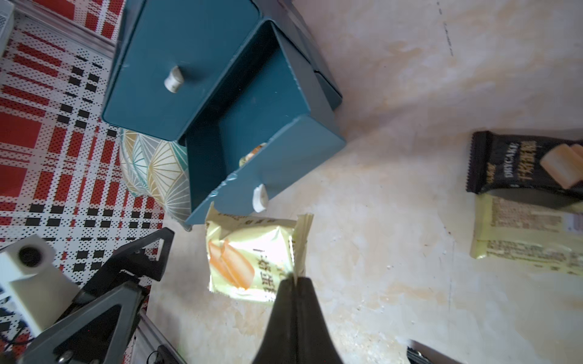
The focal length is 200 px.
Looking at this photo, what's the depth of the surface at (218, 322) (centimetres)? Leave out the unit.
38.2
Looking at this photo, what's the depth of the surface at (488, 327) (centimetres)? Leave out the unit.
16.2
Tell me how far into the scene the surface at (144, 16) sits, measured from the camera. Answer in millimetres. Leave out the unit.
162
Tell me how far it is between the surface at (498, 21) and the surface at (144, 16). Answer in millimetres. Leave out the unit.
319
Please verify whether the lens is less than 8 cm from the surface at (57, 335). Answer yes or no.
No.
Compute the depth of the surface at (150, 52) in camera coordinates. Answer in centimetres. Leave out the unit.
18.3
